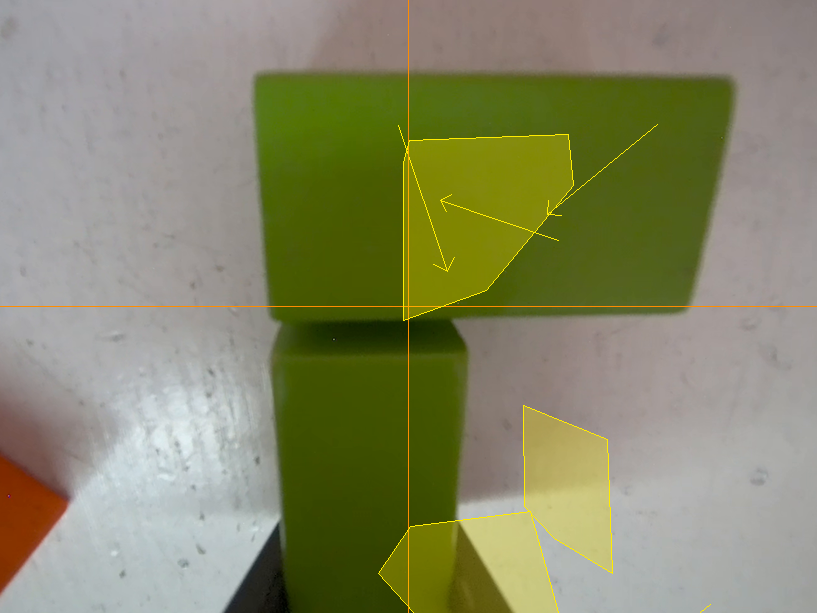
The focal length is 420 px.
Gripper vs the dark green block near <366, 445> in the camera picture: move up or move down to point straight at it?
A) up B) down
A)
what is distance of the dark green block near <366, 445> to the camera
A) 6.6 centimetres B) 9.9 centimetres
A)
